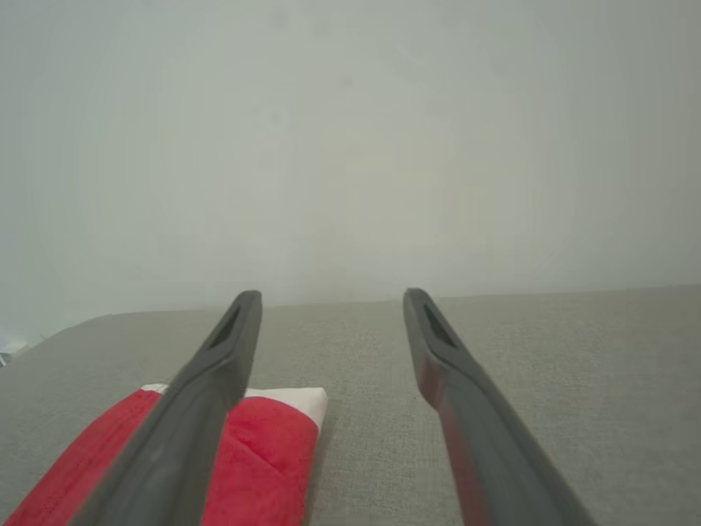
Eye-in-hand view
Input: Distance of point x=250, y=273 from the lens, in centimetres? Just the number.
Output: 64.9
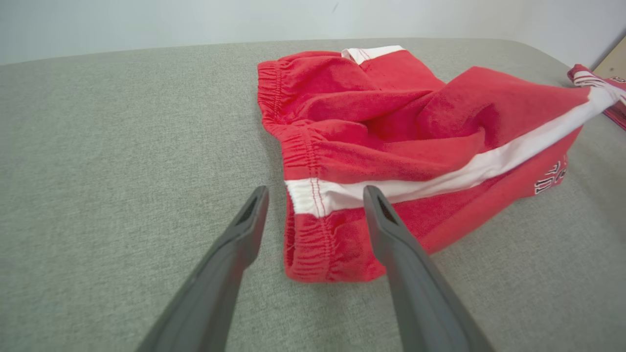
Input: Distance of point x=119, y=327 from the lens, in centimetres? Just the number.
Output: 10.7
